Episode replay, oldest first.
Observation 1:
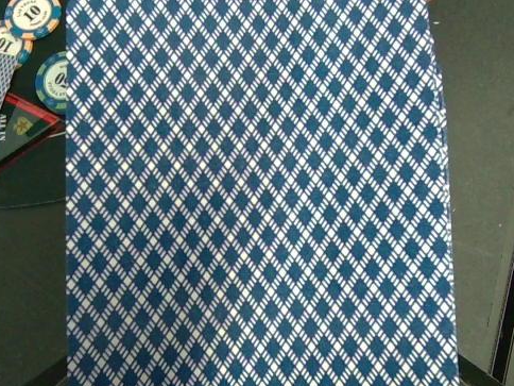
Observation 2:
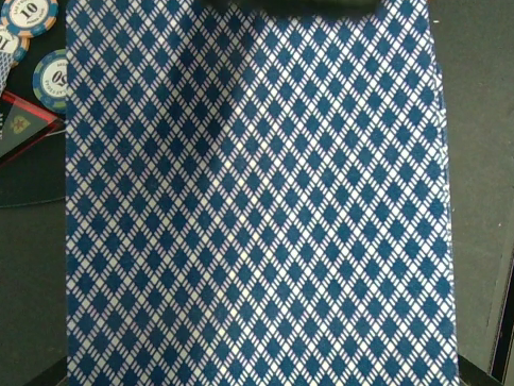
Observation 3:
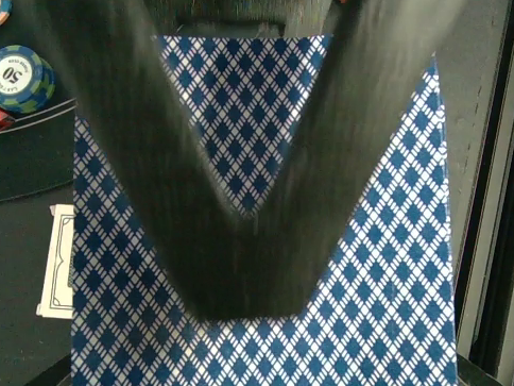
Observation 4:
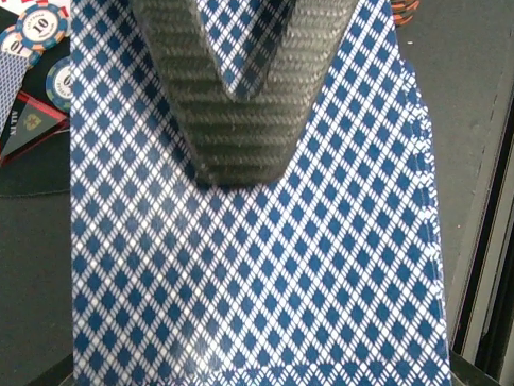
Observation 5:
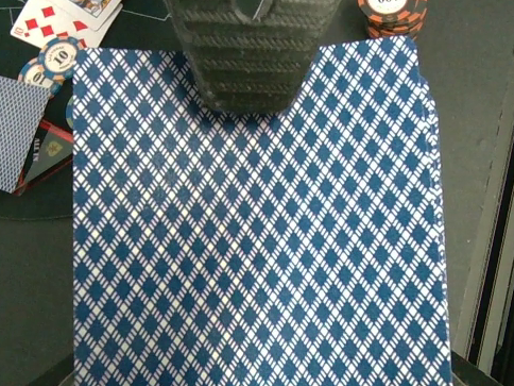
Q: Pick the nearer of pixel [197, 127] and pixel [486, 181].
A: Pixel [197, 127].
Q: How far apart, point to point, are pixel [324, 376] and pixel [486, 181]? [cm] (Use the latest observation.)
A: Roughly 25.3cm.
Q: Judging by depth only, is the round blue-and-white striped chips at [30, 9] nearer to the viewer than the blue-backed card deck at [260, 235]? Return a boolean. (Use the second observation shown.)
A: False
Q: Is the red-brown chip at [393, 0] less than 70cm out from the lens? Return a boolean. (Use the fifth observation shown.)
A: True
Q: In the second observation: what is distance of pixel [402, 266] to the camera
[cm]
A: Roughly 7.0cm.
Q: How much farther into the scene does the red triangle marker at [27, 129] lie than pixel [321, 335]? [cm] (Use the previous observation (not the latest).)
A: Roughly 23.7cm.
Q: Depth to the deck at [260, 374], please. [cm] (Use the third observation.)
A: Roughly 6.6cm.
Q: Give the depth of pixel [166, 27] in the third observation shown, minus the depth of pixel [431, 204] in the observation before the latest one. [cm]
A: 5.1cm.
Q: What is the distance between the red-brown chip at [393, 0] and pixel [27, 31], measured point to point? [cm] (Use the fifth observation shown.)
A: Roughly 29.8cm.
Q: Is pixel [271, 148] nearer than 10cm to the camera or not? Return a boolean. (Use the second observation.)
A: True
